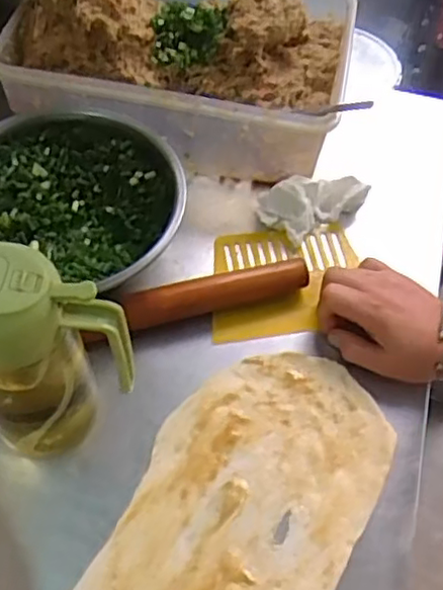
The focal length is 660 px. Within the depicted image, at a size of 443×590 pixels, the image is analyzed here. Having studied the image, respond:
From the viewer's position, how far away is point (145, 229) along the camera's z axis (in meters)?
0.564

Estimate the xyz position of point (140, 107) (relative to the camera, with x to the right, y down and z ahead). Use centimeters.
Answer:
(-7.1, -16.3, 56.6)

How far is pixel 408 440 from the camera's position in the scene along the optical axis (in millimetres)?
510

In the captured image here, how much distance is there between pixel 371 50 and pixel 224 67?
3.606 feet

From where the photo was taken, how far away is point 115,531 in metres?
0.455

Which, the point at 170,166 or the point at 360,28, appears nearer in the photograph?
the point at 170,166

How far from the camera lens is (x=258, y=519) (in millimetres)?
468

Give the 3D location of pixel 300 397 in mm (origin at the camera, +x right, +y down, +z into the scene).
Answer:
(60, 77, 515)

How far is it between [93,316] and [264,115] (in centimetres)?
25.9

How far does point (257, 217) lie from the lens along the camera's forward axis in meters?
0.602

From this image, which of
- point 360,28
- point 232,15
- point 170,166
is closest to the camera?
point 170,166

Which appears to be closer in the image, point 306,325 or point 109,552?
point 109,552

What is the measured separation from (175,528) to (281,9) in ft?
1.532

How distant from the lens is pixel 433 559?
1.188m

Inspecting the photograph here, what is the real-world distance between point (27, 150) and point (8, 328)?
0.260 metres

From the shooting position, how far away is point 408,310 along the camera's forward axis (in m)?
0.514

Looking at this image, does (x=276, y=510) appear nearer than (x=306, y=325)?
Yes

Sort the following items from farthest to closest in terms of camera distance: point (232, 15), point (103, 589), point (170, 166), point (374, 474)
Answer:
point (232, 15) > point (170, 166) > point (374, 474) > point (103, 589)

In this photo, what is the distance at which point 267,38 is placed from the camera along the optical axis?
615 millimetres

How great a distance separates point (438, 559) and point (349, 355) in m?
0.820

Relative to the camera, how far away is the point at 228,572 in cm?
44.8

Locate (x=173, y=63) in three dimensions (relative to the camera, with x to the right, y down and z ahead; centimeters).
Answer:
(-4.6, -22.3, 62.3)

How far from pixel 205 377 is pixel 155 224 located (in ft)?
0.451
